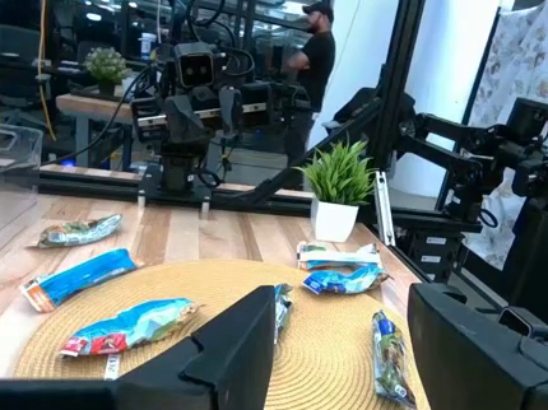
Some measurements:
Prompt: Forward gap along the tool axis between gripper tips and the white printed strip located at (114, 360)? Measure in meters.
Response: about 0.182 m

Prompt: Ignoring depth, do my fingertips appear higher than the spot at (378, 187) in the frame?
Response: no

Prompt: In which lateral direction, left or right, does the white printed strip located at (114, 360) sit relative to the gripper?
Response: left

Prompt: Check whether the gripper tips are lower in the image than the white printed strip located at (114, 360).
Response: no

